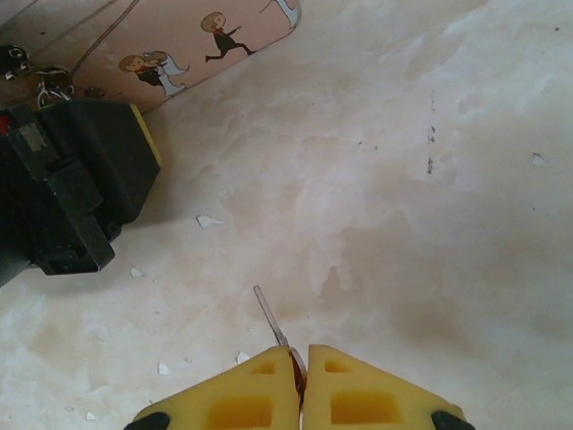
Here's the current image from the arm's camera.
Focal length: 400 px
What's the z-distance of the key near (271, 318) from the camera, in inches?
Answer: 7.3in.
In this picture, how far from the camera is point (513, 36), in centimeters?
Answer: 16.6cm.
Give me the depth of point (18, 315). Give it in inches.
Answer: 10.2in.
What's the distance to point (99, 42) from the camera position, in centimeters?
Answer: 18.4cm.
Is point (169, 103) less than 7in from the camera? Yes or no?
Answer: No.
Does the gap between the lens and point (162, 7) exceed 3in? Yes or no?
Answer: Yes.
